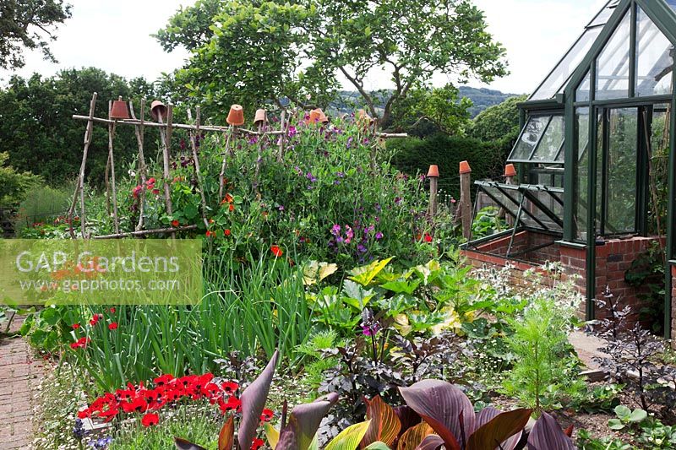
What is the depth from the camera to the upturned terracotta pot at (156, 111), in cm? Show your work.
Opposite edges: (158, 100), (158, 122)
Actual span parallel to the image plane ≈ 19.0 cm
Span in the image = 122 - 100 = 22 px
Focal length ≈ 650 px
Distance = focal length * actual span / span in the image = 650 * 19.0 / 22 = 561.4 cm
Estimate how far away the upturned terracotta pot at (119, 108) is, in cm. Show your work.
Opposite edges: (119, 98), (119, 119)
Actual span parallel to the image plane ≈ 18.0 cm
Span in the image = 119 - 98 = 21 px
Distance = focal length * actual span / span in the image = 650 * 18.0 / 21 = 557.1 cm
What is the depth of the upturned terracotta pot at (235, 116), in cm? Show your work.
Opposite edges: (235, 104), (235, 126)
Actual span parallel to the image plane ≈ 20.1 cm
Span in the image = 126 - 104 = 22 px
Distance = focal length * actual span / span in the image = 650 * 20.1 / 22 = 593.9 cm
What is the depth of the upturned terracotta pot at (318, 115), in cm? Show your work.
Opposite edges: (306, 119), (328, 119)
Actual span parallel to the image plane ≈ 22.4 cm
Span in the image = 328 - 306 = 22 px
Distance = focal length * actual span / span in the image = 650 * 22.4 / 22 = 661.8 cm
